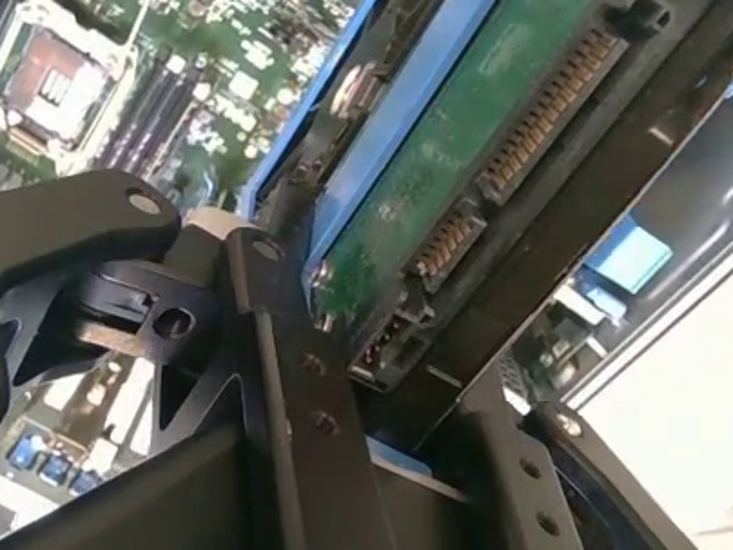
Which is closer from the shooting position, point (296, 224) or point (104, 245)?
point (104, 245)

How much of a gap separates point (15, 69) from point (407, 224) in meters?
0.411

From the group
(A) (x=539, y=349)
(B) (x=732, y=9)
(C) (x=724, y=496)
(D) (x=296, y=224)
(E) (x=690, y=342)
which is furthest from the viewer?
(C) (x=724, y=496)

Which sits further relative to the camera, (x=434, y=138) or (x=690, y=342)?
(x=690, y=342)

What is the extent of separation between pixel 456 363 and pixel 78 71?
401 mm

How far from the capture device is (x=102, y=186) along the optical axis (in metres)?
0.105

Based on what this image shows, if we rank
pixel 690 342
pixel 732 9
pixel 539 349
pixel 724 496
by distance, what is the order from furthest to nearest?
pixel 724 496 → pixel 690 342 → pixel 539 349 → pixel 732 9

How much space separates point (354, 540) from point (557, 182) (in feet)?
0.171

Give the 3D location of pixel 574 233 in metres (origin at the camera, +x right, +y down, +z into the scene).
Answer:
(0.028, -0.006, 0.098)

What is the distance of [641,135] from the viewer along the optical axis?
0.301 feet

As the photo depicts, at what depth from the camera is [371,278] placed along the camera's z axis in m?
0.113

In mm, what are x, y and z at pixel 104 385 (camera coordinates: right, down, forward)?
(-179, 76, 482)

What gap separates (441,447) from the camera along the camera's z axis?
0.112m

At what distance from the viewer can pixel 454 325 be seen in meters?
0.105

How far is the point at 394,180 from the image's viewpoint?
0.119m

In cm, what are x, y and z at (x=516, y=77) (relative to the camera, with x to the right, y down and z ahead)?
(2.0, -2.7, 9.9)

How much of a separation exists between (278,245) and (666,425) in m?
0.551

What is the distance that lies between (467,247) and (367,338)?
0.066 feet

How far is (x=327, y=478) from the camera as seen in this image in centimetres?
7.6

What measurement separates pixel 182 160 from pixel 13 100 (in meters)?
0.113

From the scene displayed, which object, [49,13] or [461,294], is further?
[49,13]

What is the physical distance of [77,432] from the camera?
442 mm

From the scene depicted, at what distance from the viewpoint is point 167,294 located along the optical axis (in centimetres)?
10.5
